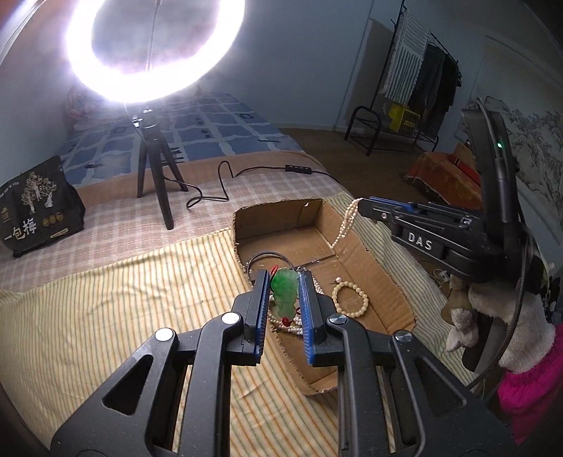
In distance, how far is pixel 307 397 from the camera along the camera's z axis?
0.190 meters

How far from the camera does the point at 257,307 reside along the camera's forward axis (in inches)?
3.44

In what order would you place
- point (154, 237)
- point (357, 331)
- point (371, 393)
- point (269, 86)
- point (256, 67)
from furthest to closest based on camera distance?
point (269, 86) → point (256, 67) → point (154, 237) → point (357, 331) → point (371, 393)

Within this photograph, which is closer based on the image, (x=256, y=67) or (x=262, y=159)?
(x=262, y=159)

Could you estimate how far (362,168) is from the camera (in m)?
1.509

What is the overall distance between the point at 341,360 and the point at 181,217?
0.367 meters

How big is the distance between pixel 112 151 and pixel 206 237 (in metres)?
0.519

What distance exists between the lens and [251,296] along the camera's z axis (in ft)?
0.315

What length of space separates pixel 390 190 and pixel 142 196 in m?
1.421

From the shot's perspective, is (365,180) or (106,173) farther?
(365,180)

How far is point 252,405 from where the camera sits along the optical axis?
0.574ft

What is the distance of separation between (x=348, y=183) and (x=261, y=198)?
3.204 ft

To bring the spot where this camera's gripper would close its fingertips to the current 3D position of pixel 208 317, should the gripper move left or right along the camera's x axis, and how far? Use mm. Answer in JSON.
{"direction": "left", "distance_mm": 93}

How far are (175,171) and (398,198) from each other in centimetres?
134.4

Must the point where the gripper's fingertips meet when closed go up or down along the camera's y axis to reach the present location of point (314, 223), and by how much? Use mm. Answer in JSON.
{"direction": "up", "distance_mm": 33}

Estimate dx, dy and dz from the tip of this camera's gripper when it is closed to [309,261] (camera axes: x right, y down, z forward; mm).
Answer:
(43, 27, 204)

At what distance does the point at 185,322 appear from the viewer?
23.2cm

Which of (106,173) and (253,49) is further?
(253,49)

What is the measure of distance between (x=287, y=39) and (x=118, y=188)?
5.318 feet

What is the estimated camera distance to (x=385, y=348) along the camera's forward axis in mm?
63

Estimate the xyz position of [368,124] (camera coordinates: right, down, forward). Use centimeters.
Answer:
(76.2, -86.1, 166.9)

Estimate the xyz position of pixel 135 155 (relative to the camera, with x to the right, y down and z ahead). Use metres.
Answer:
(-0.440, -0.200, 0.518)

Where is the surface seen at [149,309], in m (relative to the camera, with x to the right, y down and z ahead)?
(-0.175, 0.115, 0.230)

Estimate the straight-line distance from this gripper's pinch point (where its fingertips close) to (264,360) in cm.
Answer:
15.8

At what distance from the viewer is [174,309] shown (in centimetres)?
24.0

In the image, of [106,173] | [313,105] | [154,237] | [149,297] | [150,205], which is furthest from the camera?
[313,105]

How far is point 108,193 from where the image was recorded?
1.193ft
